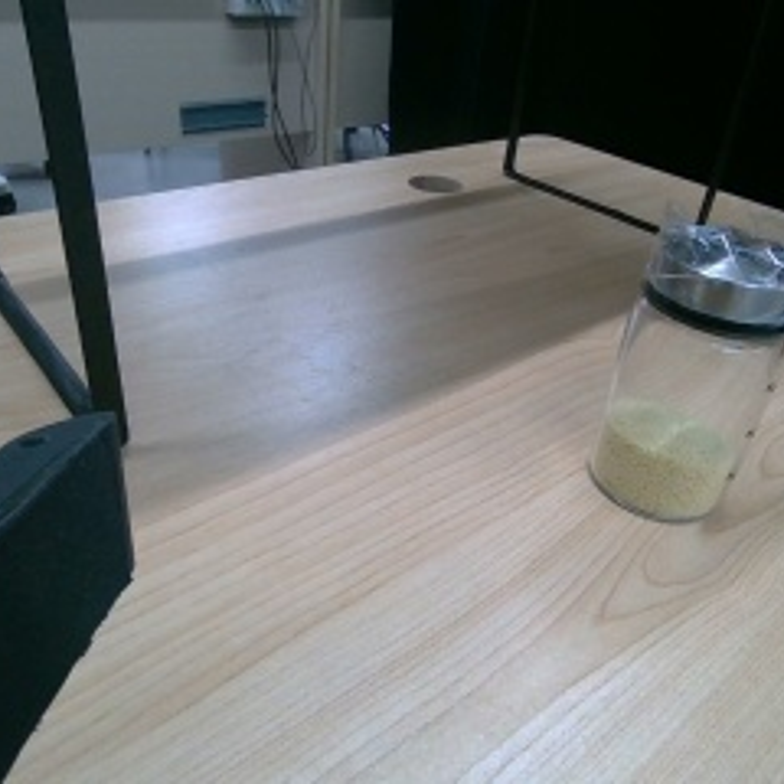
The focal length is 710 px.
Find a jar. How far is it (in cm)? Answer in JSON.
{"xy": [717, 311], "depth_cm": 28.0}
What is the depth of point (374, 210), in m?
0.648
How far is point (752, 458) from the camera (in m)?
0.371
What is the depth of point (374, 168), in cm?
75.9
